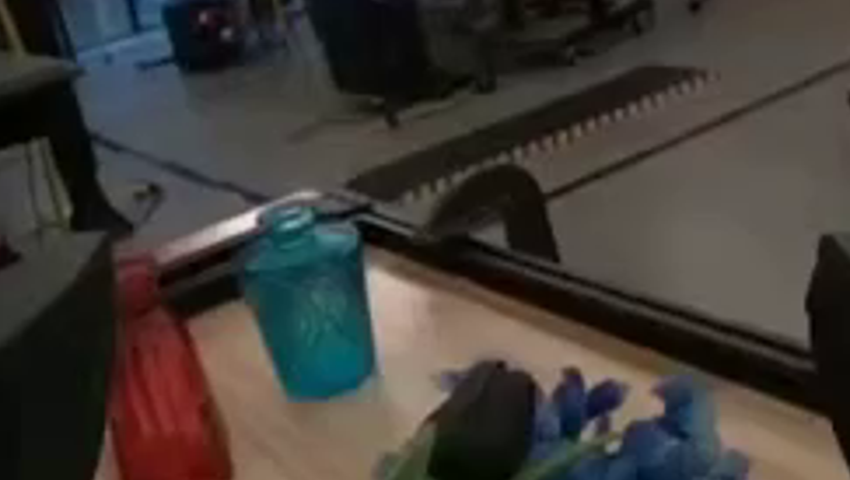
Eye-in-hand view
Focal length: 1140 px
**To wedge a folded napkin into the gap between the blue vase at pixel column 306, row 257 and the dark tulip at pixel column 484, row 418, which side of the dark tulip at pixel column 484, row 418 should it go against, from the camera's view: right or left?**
left

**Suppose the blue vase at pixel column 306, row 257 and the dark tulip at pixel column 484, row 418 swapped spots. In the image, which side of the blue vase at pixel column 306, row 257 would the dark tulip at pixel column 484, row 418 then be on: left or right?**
left

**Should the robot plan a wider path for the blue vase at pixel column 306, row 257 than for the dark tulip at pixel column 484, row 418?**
yes

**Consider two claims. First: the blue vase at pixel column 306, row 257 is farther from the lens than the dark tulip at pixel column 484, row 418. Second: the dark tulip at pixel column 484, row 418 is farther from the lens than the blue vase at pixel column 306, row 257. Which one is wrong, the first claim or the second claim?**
the second claim

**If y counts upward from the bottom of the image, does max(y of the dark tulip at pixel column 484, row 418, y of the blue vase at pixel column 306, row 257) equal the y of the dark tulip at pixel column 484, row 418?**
no

